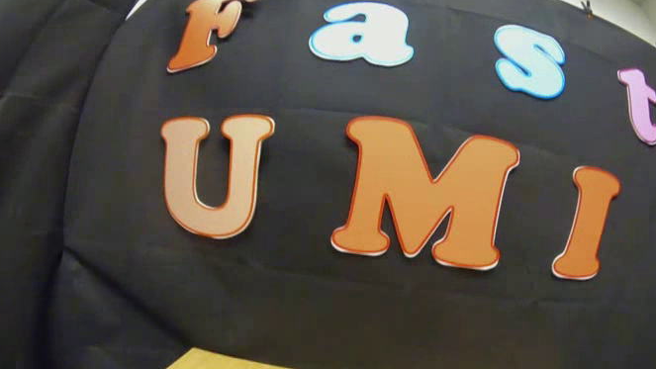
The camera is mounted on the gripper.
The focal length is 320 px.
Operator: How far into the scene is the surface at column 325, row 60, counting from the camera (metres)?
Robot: It's about 0.742 metres away.
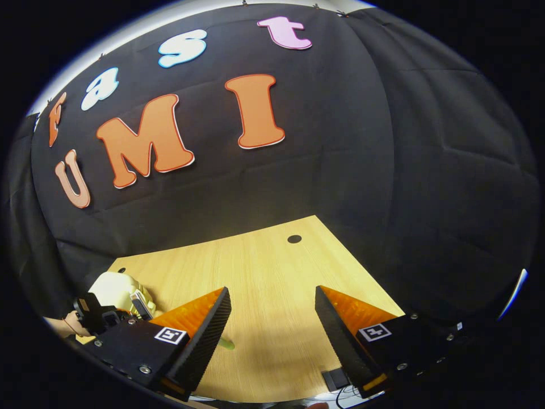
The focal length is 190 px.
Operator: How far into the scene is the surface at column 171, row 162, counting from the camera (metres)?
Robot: It's about 0.530 metres away.
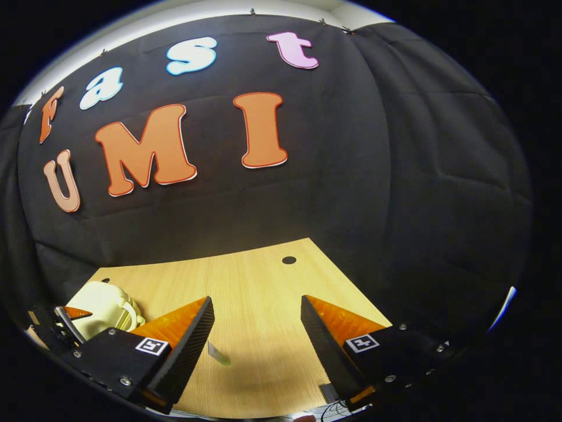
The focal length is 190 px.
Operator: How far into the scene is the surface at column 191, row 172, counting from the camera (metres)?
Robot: It's about 0.550 metres away.
